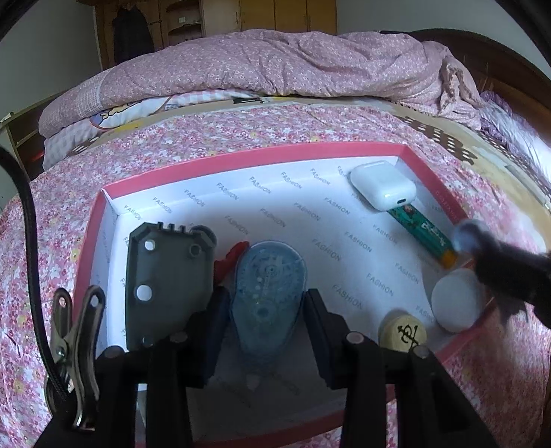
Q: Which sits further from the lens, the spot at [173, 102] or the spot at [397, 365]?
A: the spot at [173, 102]
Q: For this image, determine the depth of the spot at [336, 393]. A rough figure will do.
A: roughly 9 cm
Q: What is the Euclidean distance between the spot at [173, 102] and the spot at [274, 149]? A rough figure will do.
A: roughly 54 cm
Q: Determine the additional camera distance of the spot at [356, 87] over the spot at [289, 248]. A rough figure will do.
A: roughly 39 cm
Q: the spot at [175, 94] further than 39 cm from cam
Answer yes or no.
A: yes
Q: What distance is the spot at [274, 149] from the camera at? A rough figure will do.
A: roughly 17 cm
